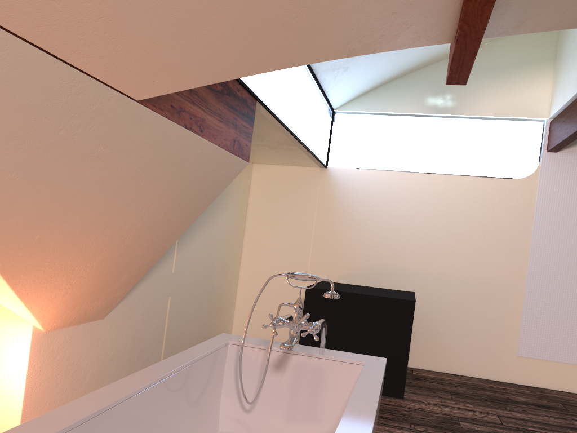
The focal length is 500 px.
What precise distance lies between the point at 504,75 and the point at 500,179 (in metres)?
1.02

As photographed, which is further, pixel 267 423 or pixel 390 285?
pixel 390 285

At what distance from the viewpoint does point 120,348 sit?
326cm

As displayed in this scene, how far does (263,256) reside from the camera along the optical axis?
17.4ft

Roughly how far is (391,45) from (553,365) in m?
3.88

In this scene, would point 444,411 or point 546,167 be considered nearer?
point 444,411

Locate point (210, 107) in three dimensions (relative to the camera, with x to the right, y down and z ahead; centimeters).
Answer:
(-35, -58, 224)

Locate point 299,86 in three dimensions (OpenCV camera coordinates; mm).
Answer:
(86, -1171, 3901)

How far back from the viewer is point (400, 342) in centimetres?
389

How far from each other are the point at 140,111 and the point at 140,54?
0.31 metres

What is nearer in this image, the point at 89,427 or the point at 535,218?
the point at 89,427

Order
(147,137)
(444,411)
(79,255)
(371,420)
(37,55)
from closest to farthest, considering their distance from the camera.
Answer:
(37,55) → (371,420) → (147,137) → (79,255) → (444,411)

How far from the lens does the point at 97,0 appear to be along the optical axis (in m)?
1.16

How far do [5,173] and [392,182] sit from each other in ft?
13.3

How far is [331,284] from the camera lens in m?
2.05

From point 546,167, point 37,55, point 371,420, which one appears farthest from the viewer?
point 546,167

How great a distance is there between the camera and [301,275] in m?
2.08

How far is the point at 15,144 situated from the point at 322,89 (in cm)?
347

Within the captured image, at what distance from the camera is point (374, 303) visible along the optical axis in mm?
3931

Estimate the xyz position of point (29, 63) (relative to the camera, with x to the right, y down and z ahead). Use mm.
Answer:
(-642, -429, 1237)

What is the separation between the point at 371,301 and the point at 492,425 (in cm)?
121

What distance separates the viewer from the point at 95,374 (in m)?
3.02

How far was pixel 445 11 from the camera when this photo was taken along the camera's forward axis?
1873mm
